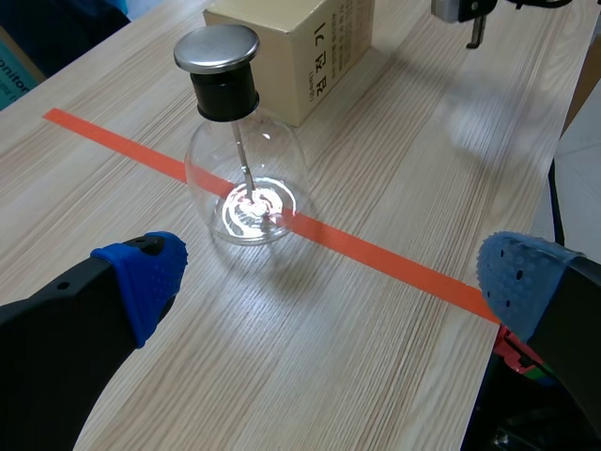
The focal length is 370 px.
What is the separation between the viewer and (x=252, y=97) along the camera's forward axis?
0.232 meters

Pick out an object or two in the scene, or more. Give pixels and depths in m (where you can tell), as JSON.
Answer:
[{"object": "flat silver metal cap", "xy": [217, 48], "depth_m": 0.208}, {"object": "clear round glass electroscope flask", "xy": [246, 179]}]

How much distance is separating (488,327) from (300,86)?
0.268m

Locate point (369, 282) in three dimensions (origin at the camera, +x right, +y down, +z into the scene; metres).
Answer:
(0.051, 0.038, 0.286)

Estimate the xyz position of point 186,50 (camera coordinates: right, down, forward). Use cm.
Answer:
(-6.7, -10.4, 20.8)

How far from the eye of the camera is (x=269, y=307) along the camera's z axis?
28.2 centimetres

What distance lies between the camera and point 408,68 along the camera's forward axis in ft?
1.410

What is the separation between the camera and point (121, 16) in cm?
64.8

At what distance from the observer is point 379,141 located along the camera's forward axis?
368 mm

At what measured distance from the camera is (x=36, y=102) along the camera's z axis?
0.455m

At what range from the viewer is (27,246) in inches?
13.10

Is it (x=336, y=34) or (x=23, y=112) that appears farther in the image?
(x=23, y=112)

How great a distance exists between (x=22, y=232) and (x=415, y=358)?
0.363 m

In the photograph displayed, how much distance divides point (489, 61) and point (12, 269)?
0.534 metres

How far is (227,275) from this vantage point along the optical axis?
0.300 meters

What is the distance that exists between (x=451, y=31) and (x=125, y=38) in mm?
443

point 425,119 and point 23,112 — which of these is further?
point 23,112
